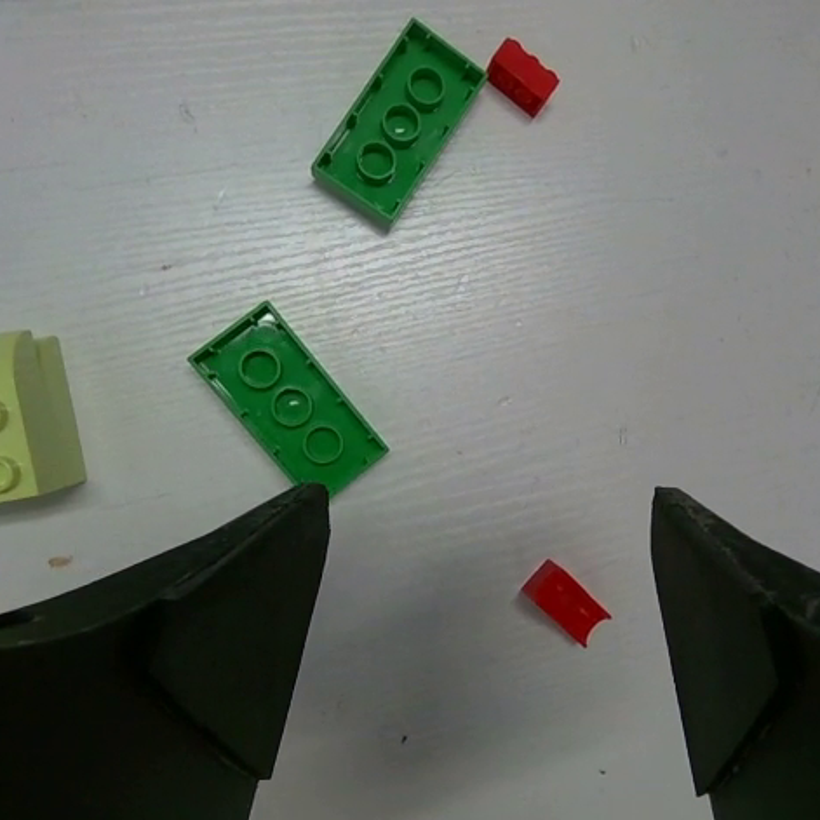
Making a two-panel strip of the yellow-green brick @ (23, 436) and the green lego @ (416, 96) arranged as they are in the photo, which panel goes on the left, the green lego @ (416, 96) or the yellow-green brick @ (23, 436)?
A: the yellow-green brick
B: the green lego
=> A
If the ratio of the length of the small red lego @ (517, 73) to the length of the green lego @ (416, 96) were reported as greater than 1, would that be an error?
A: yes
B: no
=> A
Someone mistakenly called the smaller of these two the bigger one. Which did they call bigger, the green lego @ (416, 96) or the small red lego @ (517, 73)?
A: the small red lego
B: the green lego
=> A
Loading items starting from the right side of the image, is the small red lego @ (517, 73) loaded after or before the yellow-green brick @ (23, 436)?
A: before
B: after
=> A
